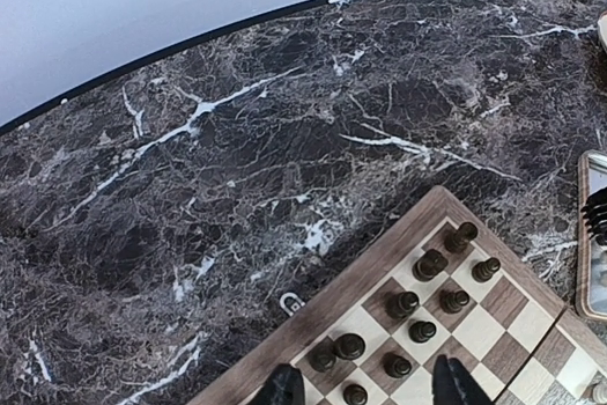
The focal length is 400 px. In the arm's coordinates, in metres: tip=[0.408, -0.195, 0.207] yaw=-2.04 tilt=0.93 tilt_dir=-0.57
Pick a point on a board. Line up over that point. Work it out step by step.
Board: pixel (515, 329)
Going straight down, the gripper lands at: (335, 373)
Offset right in the picture: about 0.131 m
Offset up in the picture: about 0.024 m
Picture right, in the arm's axes = (cos(yaw), sin(yaw)) = (cos(-2.04), sin(-2.04)) = (-0.452, -0.892)
Picture up, in the arm's axes = (-sin(yaw), cos(yaw)) = (0.892, -0.452)
Move = offset right * picture right + offset up * picture up = 0.131 * (-0.452, -0.892) + 0.024 * (0.892, -0.452) = (-0.038, -0.128) m
New position = tip + move = (0.408, -0.195) + (-0.038, -0.128) = (0.370, -0.323) m
Length of the move = sqrt((-0.038)^2 + (-0.128)^2) = 0.134 m
Lined up before the move (within 0.02 m)? 0.134 >= 0.02, so no
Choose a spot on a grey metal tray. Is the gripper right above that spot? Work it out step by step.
Grey metal tray: pixel (599, 300)
Going straight down, the gripper lands at: (335, 373)
Offset right in the picture: about 0.236 m
Offset up in the picture: about 0.041 m
Picture right, in the arm's axes = (cos(yaw), sin(yaw)) = (cos(-2.04), sin(-2.04)) = (-0.452, -0.892)
Picture up, in the arm's axes = (-sin(yaw), cos(yaw)) = (0.892, -0.452)
Move = offset right * picture right + offset up * picture up = 0.236 * (-0.452, -0.892) + 0.041 * (0.892, -0.452) = (-0.070, -0.229) m
New position = tip + move = (0.408, -0.195) + (-0.070, -0.229) = (0.338, -0.424) m
Length of the move = sqrt((-0.070)^2 + (-0.229)^2) = 0.239 m
Lined up (within 0.02 m)? 0.239 >= 0.02, so no
